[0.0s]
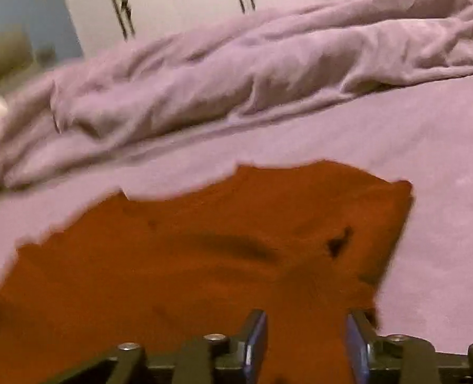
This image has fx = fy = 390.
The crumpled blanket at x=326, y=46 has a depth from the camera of 58 cm.
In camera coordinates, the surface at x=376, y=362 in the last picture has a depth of 8 cm.
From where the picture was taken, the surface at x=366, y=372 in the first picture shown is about 8 cm away.
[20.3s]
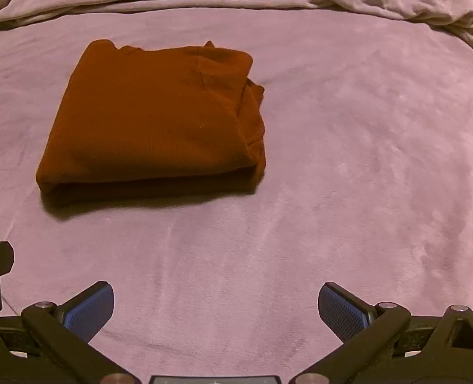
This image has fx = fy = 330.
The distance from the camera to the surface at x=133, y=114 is 31 cm.
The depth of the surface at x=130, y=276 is 27 cm.
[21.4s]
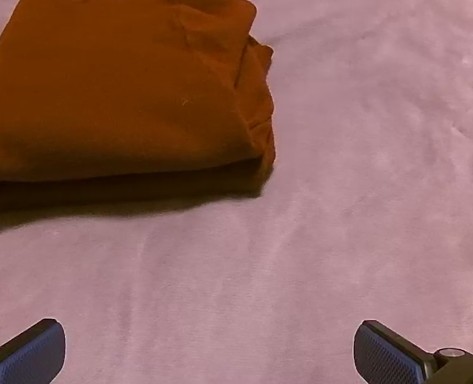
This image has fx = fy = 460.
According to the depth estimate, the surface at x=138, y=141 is 29 cm from the camera.
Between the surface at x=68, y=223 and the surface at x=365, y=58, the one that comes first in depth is the surface at x=68, y=223.
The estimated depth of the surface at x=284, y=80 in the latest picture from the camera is 40 cm.
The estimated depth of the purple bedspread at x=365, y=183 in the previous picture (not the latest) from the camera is 33 cm.
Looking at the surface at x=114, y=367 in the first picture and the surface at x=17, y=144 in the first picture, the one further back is the surface at x=17, y=144 in the first picture.
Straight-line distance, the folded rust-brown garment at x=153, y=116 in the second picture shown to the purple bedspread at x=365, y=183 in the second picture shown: 23 cm.
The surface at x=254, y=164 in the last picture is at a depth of 32 cm.
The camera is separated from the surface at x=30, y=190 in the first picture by 79 cm.
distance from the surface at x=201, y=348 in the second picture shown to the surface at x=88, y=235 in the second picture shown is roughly 15 cm
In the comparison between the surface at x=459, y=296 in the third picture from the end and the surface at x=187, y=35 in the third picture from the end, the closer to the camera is the surface at x=459, y=296 in the third picture from the end.
